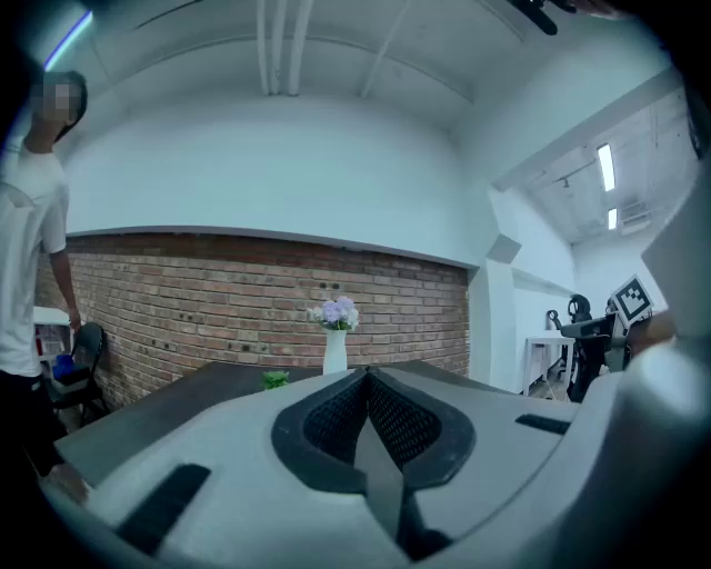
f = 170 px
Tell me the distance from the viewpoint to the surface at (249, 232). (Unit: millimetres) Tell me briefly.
The z-distance from the camera to the surface at (249, 232) is 737 millimetres.

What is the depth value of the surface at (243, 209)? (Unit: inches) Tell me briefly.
The distance from the camera to the surface at (243, 209) is 28 inches.

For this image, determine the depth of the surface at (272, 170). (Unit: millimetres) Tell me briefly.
Along the camera's viewing axis, the surface at (272, 170) is 772 millimetres out.

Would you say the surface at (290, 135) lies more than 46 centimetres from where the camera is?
Yes

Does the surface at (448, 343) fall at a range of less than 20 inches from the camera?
No

